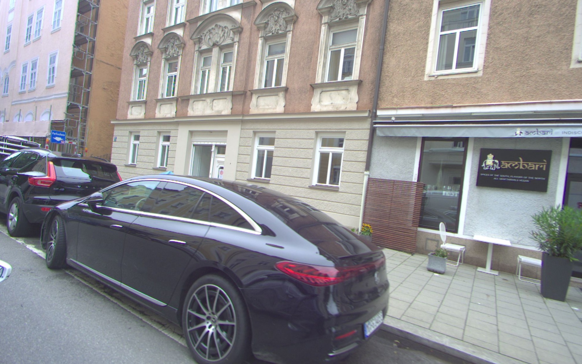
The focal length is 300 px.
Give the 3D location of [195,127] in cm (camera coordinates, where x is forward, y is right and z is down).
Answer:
(1331, -433, -268)

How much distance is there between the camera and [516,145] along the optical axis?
708 centimetres

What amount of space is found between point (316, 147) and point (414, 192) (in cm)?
350

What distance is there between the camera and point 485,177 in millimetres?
7332

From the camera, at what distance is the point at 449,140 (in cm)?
943

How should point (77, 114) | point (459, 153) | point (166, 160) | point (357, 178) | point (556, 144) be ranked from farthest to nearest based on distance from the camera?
point (77, 114) → point (166, 160) → point (459, 153) → point (357, 178) → point (556, 144)

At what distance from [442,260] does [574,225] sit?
7.22 ft

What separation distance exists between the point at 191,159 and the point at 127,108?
614 centimetres

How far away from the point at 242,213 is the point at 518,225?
724 centimetres

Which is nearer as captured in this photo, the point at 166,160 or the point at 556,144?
the point at 556,144

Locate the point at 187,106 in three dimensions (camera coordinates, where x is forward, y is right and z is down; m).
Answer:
(13.65, -4.79, -3.66)

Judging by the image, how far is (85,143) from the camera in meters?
19.1

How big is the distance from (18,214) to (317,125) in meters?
7.78

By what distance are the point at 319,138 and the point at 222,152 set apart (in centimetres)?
516

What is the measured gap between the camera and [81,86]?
19872 millimetres

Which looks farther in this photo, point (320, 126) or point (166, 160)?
point (166, 160)

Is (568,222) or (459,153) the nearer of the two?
(568,222)

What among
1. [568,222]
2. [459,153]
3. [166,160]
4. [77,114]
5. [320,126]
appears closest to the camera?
[568,222]

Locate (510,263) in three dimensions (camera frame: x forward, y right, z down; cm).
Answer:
(703, 513, 166)

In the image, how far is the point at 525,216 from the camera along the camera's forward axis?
6.95 meters

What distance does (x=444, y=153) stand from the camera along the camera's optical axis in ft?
39.2

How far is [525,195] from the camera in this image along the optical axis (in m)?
6.97

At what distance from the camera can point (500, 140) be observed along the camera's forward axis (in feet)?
23.8
